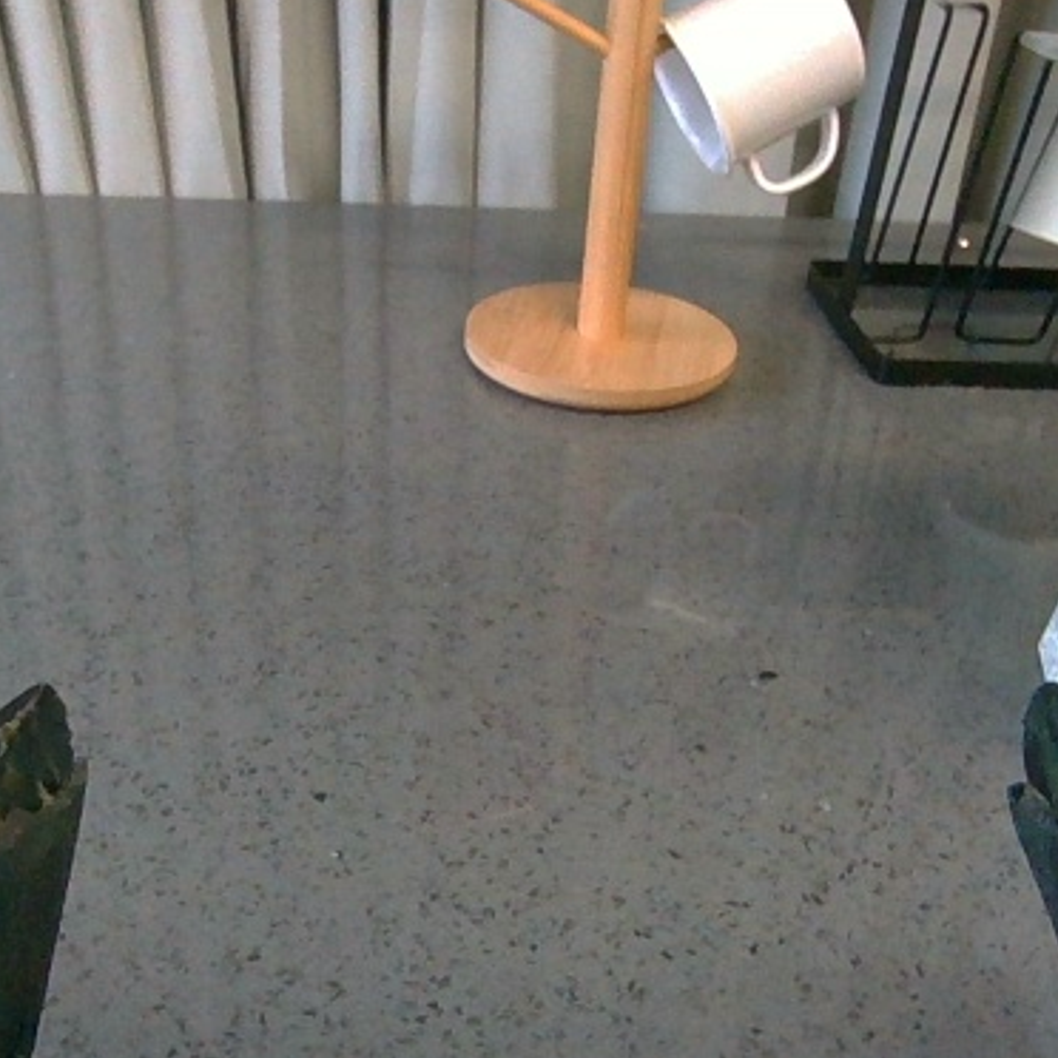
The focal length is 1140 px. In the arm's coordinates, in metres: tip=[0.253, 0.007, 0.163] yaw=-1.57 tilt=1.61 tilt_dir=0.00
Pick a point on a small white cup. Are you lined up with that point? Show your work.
Small white cup: pixel (760, 66)
Spot straight below the gripper: below the image
Offset right in the image ≈ 0.127 m
Offset up in the image ≈ 0.393 m
Image right, in the arm's axes = (cos(yaw), sin(yaw)) = (cos(-1.57), sin(-1.57)) = (0.001, -1.000)
Image up, in the arm's axes = (-sin(yaw), cos(yaw)) = (1.000, 0.001)
Move = offset right · image right + offset up · image up = 0.127 · (0.001, -1.000) + 0.393 · (1.000, 0.001) = (0.393, -0.127) m
Target = tip + move = (0.253, 0.007) + (0.393, -0.127) = (0.646, -0.120) m
Distance to move = √(0.393² + (-0.127)²) = 0.413 m
Lined up (within 0.02 m)? 0.413 ≥ 0.02, so no
